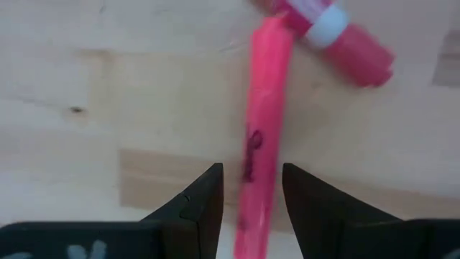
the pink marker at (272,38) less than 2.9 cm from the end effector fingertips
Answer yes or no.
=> no
